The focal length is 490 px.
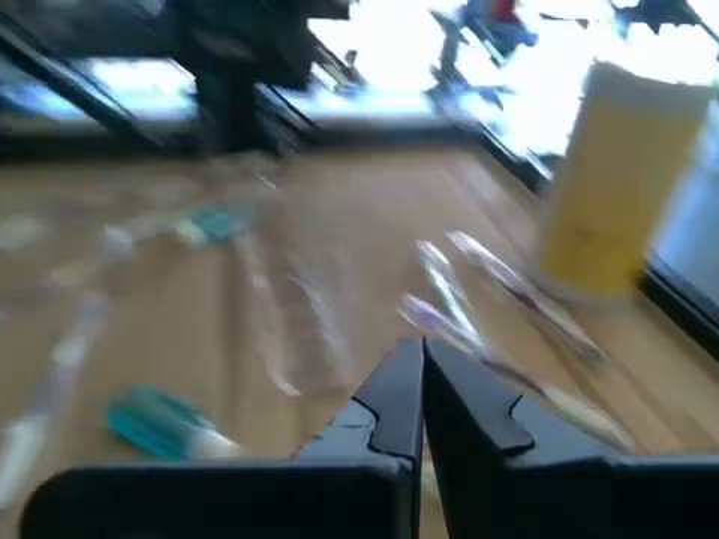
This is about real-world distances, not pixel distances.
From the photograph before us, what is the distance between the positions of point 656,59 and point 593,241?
0.150m

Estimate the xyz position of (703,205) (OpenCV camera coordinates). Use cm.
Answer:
(193.0, -35.7, 262.0)

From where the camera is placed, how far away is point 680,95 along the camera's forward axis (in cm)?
33.3

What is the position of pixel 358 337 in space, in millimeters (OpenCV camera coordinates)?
(0, 56, 398)

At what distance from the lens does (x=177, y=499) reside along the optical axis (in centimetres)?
3.5

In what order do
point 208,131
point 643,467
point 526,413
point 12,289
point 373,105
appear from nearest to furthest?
point 643,467 → point 526,413 → point 12,289 → point 208,131 → point 373,105

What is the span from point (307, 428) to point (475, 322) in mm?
176

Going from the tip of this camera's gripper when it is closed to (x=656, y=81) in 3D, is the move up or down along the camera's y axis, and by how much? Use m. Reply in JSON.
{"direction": "up", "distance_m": 0.153}

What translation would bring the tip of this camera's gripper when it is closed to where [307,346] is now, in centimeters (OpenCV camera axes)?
(-5.6, 4.2, 27.6)

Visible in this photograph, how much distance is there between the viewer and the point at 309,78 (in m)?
0.548

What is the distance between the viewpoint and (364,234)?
533mm

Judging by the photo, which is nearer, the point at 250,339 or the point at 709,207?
the point at 250,339

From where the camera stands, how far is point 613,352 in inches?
15.54

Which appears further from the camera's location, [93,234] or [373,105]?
[373,105]

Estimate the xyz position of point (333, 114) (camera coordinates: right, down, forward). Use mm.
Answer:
(-41, -246, 771)

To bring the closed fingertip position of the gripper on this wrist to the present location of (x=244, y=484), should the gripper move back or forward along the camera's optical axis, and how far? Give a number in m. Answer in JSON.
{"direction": "back", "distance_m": 0.074}

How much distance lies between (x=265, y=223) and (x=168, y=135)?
9.14 inches

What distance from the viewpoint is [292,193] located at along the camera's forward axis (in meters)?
0.602

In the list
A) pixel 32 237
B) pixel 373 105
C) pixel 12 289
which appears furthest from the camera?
pixel 373 105

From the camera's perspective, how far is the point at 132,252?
0.483 meters

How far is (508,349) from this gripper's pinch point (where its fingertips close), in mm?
307

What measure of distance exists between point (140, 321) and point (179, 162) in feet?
1.044

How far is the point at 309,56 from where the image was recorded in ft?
1.771

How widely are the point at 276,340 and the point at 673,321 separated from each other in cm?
35.9

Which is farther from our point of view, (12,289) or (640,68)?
(12,289)

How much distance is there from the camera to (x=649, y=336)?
414 mm

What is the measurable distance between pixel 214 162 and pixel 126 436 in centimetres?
43.4
